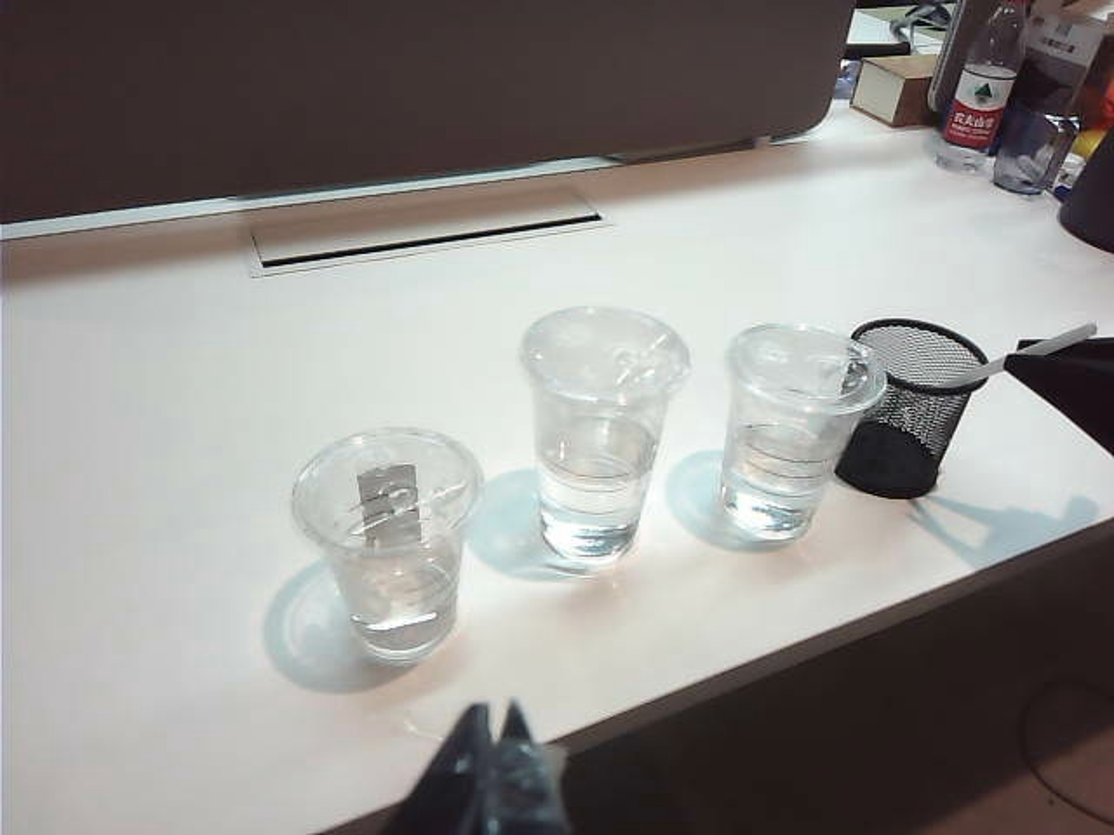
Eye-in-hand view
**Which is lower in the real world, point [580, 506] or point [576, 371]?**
point [580, 506]

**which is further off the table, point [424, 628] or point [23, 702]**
point [424, 628]

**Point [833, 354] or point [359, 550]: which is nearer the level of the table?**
point [359, 550]

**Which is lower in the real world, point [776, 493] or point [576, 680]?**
point [576, 680]

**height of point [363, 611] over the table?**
4.4 centimetres

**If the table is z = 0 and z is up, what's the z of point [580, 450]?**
10.1 centimetres

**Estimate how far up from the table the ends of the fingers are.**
30.4 centimetres

